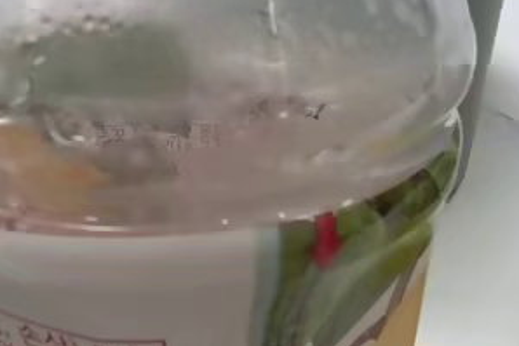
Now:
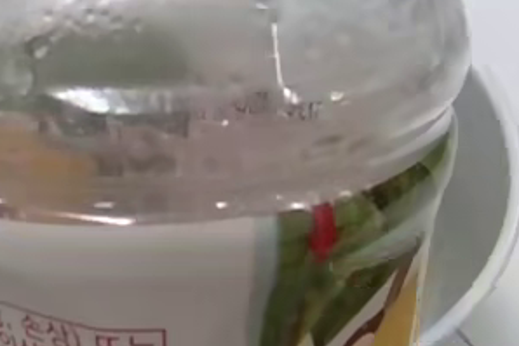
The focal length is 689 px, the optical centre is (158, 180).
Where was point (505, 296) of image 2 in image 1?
out of view
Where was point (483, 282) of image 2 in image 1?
out of view
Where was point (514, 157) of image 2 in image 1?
out of view
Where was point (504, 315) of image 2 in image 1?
out of view
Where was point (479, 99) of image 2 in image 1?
out of view
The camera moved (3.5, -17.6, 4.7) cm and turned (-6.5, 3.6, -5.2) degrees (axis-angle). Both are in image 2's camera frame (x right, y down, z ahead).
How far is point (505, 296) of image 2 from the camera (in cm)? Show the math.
In image 1: out of view, so can't triangulate
Estimated depth ~ 46.2 cm
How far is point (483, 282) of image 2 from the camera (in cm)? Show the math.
In image 1: out of view, so can't triangulate
Estimated depth ~ 23.8 cm
